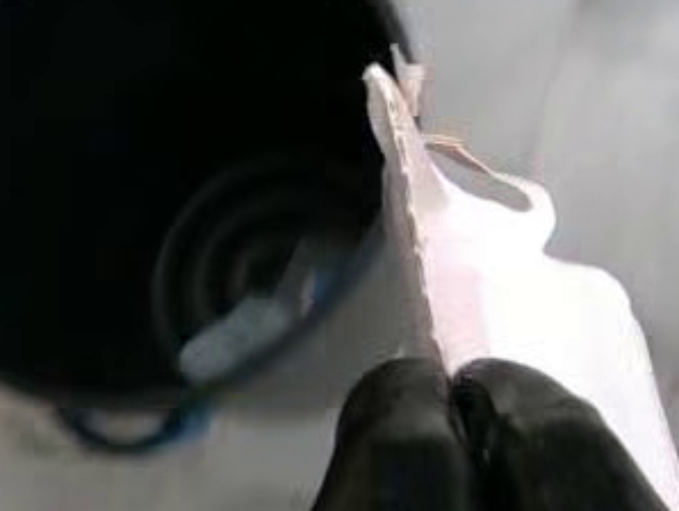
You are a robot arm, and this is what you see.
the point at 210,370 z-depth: 717 millimetres
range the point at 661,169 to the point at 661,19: 124 millimetres
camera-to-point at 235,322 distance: 728 millimetres
